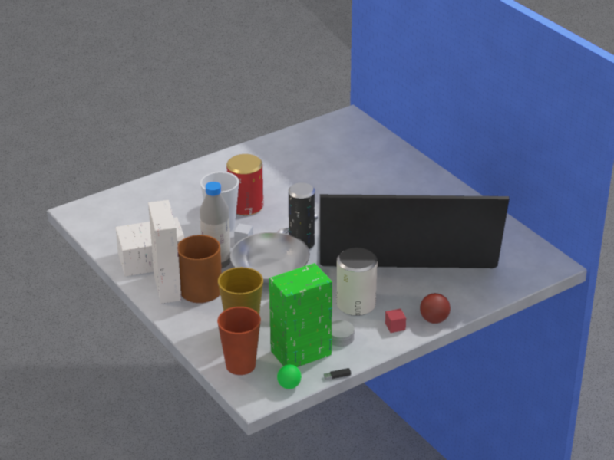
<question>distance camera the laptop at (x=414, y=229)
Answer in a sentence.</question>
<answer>From the viewpoint of this photo, the laptop at (x=414, y=229) is 2.66 meters away.</answer>
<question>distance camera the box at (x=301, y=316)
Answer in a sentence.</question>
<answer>From the viewpoint of this photo, the box at (x=301, y=316) is 2.45 meters away.</answer>
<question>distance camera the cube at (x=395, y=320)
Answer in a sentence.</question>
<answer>From the viewpoint of this photo, the cube at (x=395, y=320) is 2.58 meters away.</answer>
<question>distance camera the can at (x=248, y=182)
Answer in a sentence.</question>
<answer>From the viewpoint of this photo, the can at (x=248, y=182) is 2.86 meters away.</answer>
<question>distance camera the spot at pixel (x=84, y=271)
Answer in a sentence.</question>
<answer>From the viewpoint of this photo, the spot at pixel (x=84, y=271) is 4.11 meters away.</answer>
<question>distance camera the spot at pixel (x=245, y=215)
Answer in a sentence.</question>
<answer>From the viewpoint of this photo, the spot at pixel (x=245, y=215) is 2.90 meters away.</answer>
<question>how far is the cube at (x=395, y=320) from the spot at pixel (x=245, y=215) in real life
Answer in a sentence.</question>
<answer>A string stretched from the spot at pixel (x=245, y=215) to the cube at (x=395, y=320) would measure 0.48 meters.</answer>
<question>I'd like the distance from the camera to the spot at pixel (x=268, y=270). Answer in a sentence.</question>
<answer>The spot at pixel (x=268, y=270) is at a depth of 2.75 meters.</answer>
